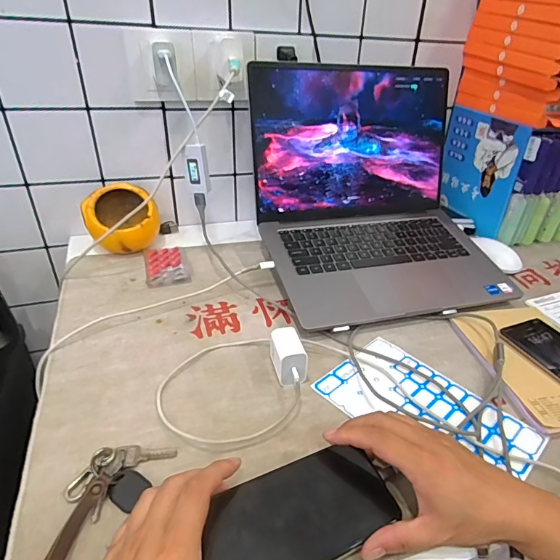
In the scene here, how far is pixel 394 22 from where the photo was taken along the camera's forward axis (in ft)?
2.273

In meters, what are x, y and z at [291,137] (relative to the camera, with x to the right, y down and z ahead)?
(0.018, -0.203, 0.631)

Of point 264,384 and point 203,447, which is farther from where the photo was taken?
point 264,384

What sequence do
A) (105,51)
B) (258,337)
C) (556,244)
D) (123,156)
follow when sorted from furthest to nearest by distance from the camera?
(556,244), (123,156), (105,51), (258,337)

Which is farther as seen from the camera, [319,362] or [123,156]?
[123,156]

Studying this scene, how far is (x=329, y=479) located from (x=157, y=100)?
55.3 cm

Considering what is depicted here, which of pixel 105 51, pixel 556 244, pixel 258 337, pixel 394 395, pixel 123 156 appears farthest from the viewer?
pixel 556 244

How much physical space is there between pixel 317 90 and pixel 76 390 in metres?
0.495

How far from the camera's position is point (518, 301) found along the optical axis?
0.580m

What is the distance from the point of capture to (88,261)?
0.626 meters

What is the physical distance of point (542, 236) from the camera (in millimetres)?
737

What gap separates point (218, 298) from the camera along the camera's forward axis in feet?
1.846

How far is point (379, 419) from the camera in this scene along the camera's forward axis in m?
0.340

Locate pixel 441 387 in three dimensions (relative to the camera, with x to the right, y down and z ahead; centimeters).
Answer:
(16.8, 11.2, 43.3)

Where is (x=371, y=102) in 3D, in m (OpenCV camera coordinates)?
(0.138, -0.263, 0.653)

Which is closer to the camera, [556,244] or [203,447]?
[203,447]

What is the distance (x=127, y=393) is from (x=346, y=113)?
19.20 inches

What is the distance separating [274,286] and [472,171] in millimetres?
435

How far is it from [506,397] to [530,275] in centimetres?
30.0

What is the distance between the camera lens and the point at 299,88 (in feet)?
2.038

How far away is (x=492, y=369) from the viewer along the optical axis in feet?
1.497

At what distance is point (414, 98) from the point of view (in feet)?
2.216

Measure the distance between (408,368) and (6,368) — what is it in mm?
509
